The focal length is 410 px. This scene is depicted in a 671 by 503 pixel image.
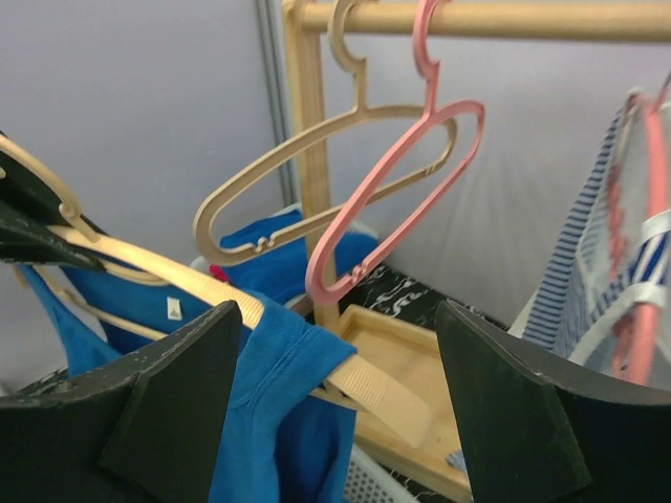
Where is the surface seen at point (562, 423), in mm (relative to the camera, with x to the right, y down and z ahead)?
(35, 27, 64)

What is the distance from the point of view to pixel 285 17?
410mm

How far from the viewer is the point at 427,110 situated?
0.408 m

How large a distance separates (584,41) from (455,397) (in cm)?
32.0

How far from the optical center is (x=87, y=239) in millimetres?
262

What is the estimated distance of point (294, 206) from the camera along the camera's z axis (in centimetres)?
103.6

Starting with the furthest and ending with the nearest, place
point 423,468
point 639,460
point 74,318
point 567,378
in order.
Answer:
1. point 423,468
2. point 74,318
3. point 567,378
4. point 639,460

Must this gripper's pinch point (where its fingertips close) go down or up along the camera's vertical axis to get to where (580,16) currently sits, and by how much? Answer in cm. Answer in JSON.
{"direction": "up", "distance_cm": 19.9}

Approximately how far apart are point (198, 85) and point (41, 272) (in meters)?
0.625

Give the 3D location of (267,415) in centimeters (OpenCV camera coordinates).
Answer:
(-4.3, 9.6, 24.7)

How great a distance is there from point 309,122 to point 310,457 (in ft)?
1.147

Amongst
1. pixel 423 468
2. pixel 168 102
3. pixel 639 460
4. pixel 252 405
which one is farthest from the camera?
pixel 168 102

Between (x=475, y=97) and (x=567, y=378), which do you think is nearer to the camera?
(x=567, y=378)

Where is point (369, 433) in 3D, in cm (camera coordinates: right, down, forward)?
(4.4, 25.8, 59.4)

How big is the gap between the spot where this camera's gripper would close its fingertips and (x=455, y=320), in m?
0.044

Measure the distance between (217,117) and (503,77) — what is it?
0.581 meters

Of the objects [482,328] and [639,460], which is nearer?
[639,460]

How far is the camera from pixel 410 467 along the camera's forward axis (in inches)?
22.52

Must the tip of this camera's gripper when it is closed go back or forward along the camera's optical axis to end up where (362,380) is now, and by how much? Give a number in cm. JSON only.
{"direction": "forward", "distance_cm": 7.1}

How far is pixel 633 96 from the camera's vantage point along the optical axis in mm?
390

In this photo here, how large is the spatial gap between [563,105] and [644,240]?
38.1cm

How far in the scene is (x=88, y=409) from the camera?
62mm

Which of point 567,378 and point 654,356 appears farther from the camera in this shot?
point 654,356

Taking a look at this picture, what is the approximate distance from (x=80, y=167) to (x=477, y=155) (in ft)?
2.286

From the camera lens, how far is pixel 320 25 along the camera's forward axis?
410 mm

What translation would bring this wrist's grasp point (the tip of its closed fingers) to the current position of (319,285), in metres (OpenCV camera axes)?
(-0.014, 0.004, 0.175)

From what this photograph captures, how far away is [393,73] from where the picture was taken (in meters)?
0.721
